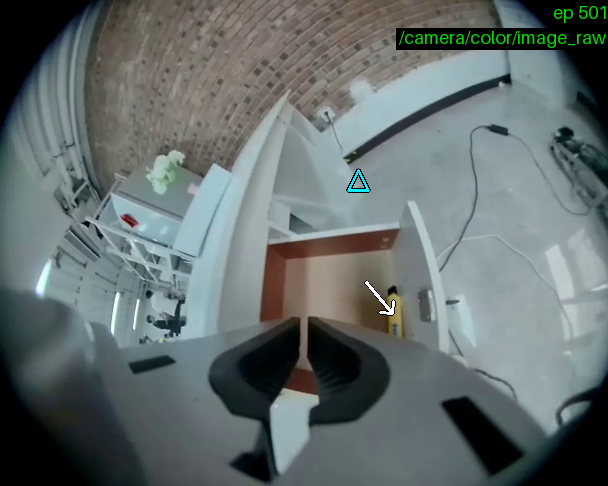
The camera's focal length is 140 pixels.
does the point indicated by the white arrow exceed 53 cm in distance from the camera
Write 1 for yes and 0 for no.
0
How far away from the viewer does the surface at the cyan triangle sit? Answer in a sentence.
The range from the camera to the surface at the cyan triangle is 103.4 cm.
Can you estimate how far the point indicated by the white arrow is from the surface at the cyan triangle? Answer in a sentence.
Taking depth into account, the surface at the cyan triangle and the point indicated by the white arrow are 104.6 cm apart.
